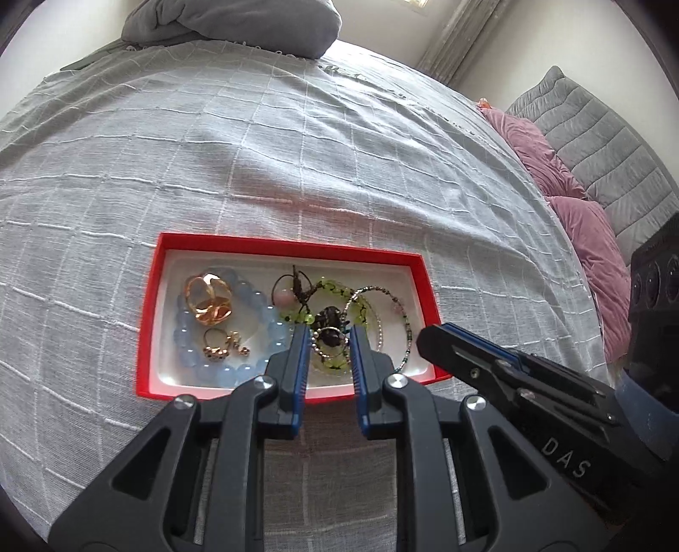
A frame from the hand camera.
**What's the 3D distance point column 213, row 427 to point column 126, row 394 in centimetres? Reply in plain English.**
The distance is about 11.7 cm.

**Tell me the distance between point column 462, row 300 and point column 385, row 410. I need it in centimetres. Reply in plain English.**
About 23.1 cm.

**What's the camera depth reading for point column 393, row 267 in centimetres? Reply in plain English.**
Roughly 18.9 cm from the viewpoint.

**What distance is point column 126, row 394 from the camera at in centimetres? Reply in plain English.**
Roughly 11.8 cm.

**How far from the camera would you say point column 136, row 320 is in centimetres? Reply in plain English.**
I'd estimate 14.7 cm.

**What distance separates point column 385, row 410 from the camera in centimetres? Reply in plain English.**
Point column 385, row 410 sits about 7.1 cm away.

